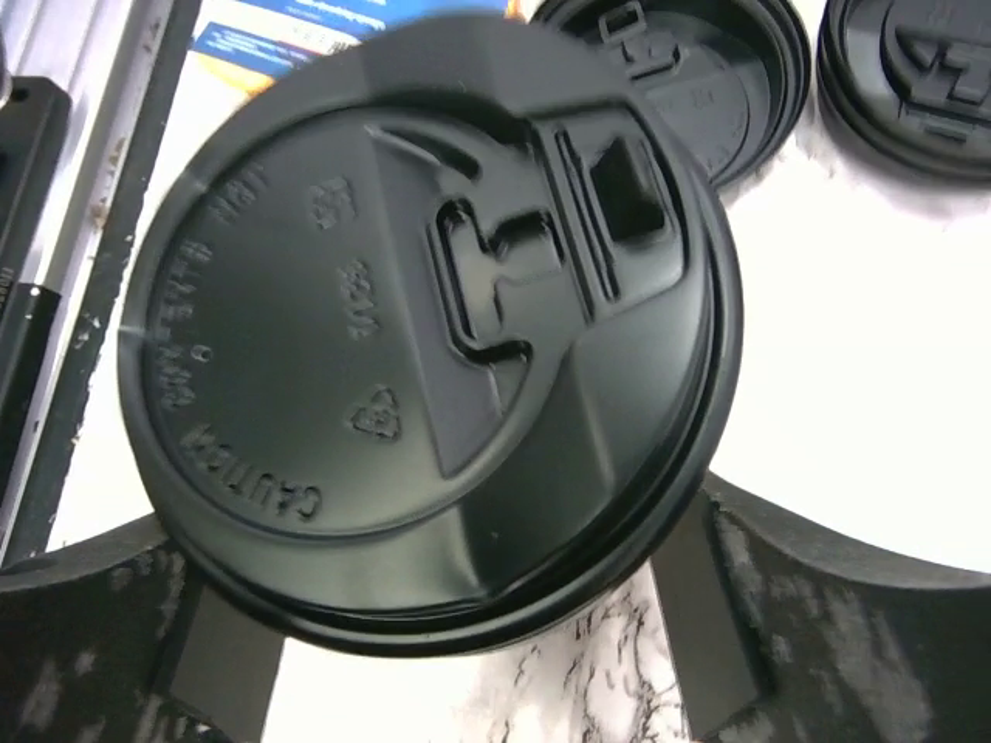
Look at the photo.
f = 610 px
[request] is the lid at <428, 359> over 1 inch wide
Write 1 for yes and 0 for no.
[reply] 1
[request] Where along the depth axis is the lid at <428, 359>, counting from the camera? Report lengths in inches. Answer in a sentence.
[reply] The distance from the camera to the lid at <428, 359> is 3.0 inches.
